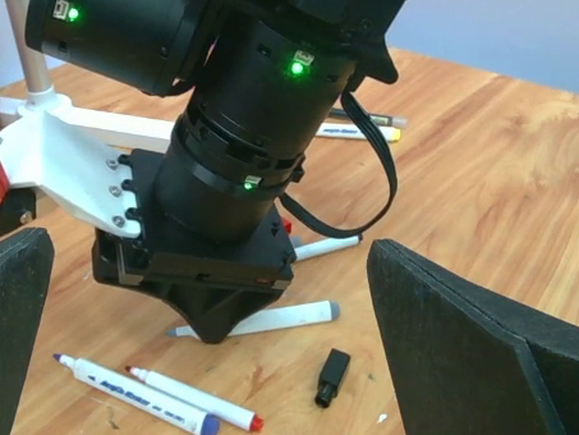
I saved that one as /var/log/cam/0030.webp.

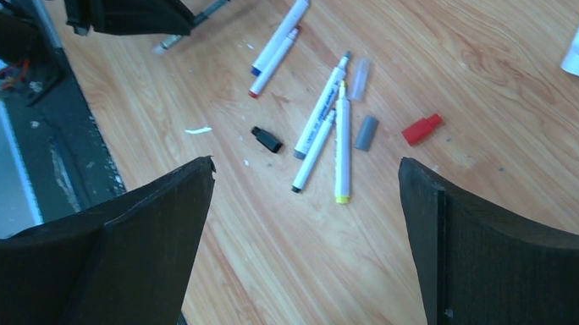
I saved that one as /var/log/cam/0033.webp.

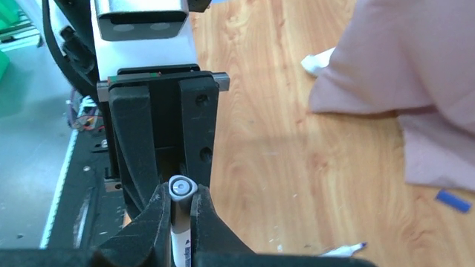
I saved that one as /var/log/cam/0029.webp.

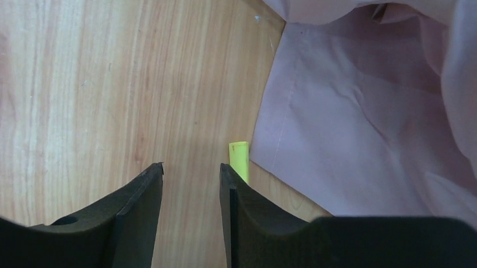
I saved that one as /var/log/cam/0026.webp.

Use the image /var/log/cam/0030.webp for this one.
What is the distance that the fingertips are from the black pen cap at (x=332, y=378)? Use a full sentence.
From the end effector fingertips to the black pen cap at (x=332, y=378) it is 19.7 cm.

